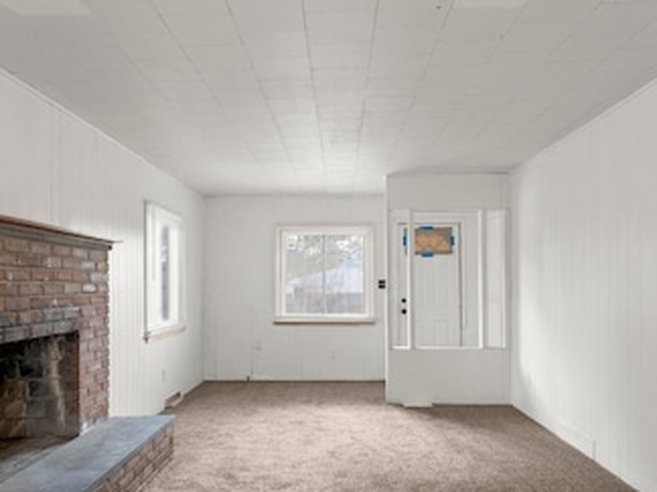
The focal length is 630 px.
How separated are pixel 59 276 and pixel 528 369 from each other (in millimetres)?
4326

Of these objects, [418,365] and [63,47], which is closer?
[63,47]

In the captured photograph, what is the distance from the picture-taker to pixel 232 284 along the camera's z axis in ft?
27.2

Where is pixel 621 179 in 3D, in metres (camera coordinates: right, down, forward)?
(1.86, -0.41, 4.05)

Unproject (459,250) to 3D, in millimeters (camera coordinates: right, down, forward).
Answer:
(1667, 70, 8038)

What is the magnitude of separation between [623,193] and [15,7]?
3509 millimetres

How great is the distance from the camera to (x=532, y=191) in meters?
5.85

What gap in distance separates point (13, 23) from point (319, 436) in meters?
3.72

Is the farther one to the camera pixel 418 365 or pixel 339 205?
pixel 339 205

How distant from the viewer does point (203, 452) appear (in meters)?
4.59

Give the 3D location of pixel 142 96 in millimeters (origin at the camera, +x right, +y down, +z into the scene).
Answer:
(-1137, -908, 3885)

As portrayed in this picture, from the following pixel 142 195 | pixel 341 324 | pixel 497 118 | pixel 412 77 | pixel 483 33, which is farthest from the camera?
pixel 341 324

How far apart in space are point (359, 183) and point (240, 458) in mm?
3764

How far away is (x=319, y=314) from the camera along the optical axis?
836 centimetres

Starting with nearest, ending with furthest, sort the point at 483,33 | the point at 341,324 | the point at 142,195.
the point at 483,33
the point at 142,195
the point at 341,324

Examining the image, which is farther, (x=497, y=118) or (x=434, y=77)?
(x=497, y=118)

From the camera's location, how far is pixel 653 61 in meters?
3.32

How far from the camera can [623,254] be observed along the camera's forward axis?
3.99m

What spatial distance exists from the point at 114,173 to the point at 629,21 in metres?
3.81

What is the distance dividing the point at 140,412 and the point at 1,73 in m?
3.18

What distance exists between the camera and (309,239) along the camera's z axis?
844cm

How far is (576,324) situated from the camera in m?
4.77

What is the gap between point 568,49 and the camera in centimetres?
317
